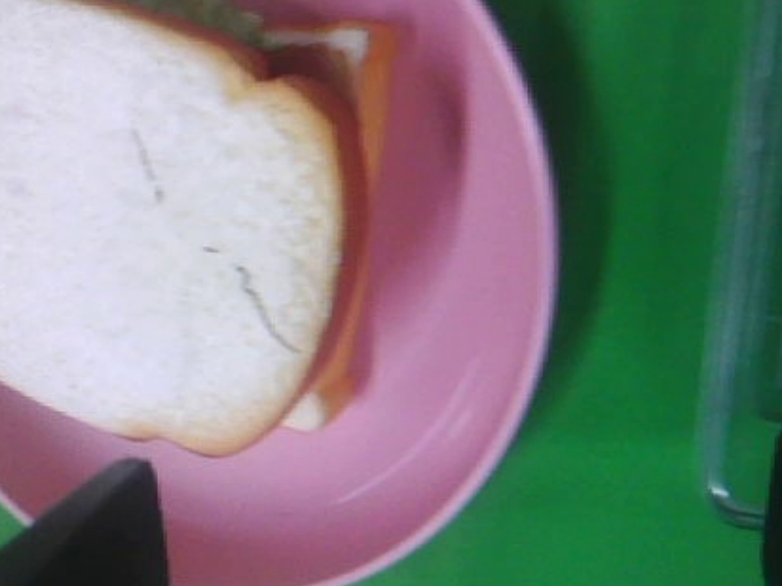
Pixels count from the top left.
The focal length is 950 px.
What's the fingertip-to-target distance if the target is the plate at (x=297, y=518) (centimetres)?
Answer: Around 16.9 centimetres
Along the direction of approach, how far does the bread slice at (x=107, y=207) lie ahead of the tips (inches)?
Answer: Around 4.4 inches
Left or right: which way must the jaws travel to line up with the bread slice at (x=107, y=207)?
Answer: Left
